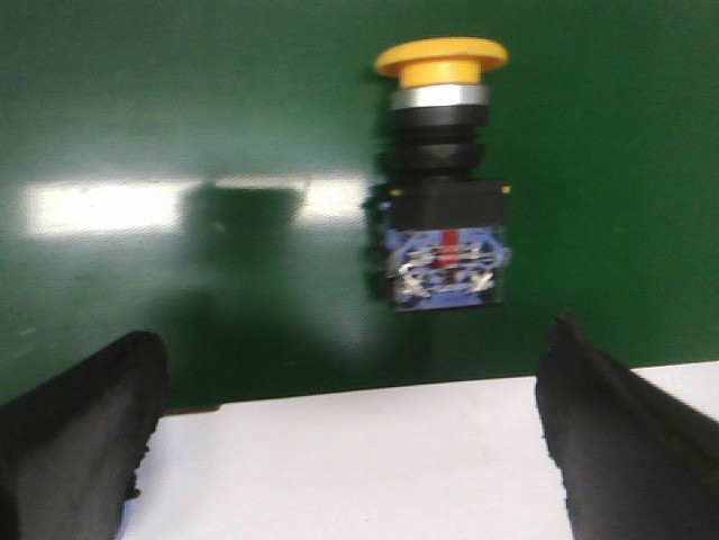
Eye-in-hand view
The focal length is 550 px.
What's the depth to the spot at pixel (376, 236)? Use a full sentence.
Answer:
The distance from the camera to the spot at pixel (376, 236) is 188 millimeters.
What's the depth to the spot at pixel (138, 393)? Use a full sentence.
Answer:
The distance from the camera to the spot at pixel (138, 393) is 99 millimeters.
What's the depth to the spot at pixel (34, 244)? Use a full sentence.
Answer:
The distance from the camera to the spot at pixel (34, 244) is 171 millimeters.
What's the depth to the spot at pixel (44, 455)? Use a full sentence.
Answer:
The distance from the camera to the spot at pixel (44, 455) is 68 millimeters.
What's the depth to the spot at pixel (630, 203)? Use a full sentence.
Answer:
The distance from the camera to the spot at pixel (630, 203) is 202 millimeters.
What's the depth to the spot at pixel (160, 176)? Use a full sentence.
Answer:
The distance from the camera to the spot at pixel (160, 176) is 176 millimeters.
